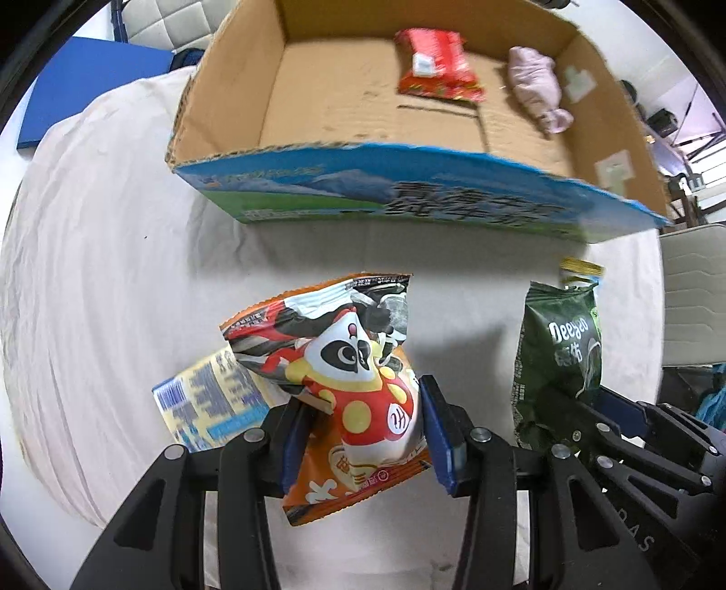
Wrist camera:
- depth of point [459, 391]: 197 mm
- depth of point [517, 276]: 201 mm
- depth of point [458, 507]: 194 mm
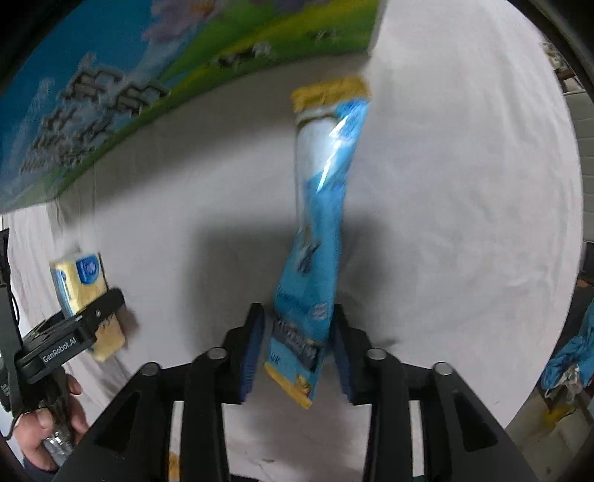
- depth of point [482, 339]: 115 mm
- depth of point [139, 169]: 125 mm
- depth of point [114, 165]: 128 mm
